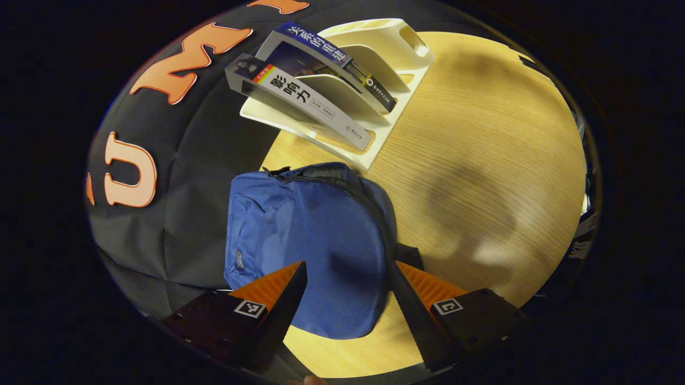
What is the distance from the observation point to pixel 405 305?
0.284 feet

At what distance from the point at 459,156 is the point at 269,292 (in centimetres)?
25.2

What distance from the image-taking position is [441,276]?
0.15 meters

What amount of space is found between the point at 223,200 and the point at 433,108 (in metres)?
0.73

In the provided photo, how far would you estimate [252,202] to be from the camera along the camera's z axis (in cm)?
33.0

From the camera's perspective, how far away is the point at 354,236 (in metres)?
0.19

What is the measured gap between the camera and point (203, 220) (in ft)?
1.72

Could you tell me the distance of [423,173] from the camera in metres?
0.21

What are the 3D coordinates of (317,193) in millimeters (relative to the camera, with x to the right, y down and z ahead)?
(-34, -4, 240)

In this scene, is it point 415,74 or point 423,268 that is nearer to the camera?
point 423,268

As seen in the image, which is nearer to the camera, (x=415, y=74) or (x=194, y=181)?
(x=415, y=74)

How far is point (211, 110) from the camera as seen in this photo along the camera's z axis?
0.36 metres

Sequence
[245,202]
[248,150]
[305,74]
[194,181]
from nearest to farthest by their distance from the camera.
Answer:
[305,74] < [245,202] < [194,181] < [248,150]

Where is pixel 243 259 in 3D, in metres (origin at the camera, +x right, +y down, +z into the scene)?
(-0.209, 0.154, 0.300)

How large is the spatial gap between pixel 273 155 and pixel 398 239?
1.745ft

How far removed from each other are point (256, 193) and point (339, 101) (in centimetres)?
26.2

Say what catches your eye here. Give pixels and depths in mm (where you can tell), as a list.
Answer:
- black cloth wall (187, 160)
- white bookshelf (384, 66)
- bag (332, 246): 203 mm
- wooden table (481, 160): 154 mm
- blue schoolbag (310, 240): 225 mm

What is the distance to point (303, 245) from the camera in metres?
0.23
